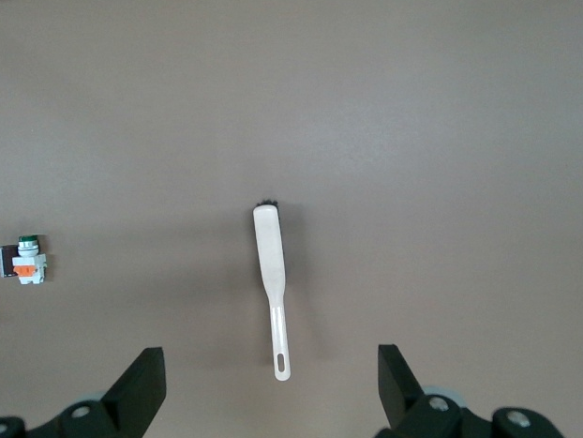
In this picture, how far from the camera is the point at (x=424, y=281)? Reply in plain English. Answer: From the viewpoint of this photo, the point at (x=424, y=281) is 63.1cm away.
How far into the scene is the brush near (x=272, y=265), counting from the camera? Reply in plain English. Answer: The distance from the camera to the brush near (x=272, y=265) is 59.2cm.
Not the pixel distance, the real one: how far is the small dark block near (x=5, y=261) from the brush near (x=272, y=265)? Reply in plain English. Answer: A straight line from the small dark block near (x=5, y=261) to the brush near (x=272, y=265) would be 46.9cm long.
